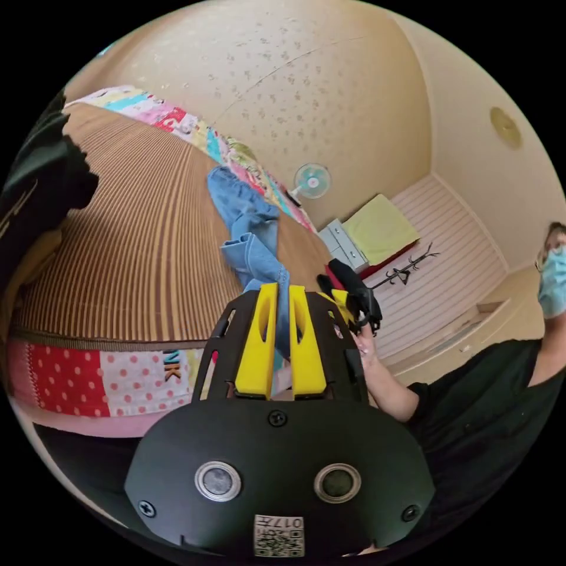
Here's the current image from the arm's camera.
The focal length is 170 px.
The depth at pixel (395, 296) is two hundred forty-one centimetres.
The depth at pixel (411, 249) is two hundred twenty-three centimetres.
The depth at pixel (318, 242) is one hundred forty-eight centimetres.
